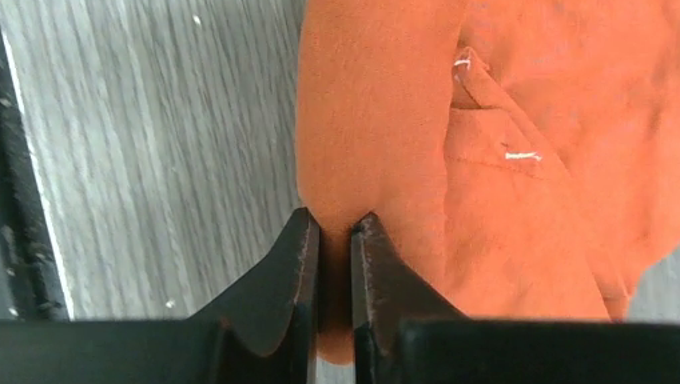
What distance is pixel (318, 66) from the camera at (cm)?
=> 12.5
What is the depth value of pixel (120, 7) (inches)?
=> 5.7
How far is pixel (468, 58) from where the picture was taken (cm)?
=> 16.1
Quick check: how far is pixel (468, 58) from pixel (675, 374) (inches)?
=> 5.5
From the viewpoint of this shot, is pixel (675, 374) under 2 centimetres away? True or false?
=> False
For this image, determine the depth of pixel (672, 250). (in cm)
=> 19.6
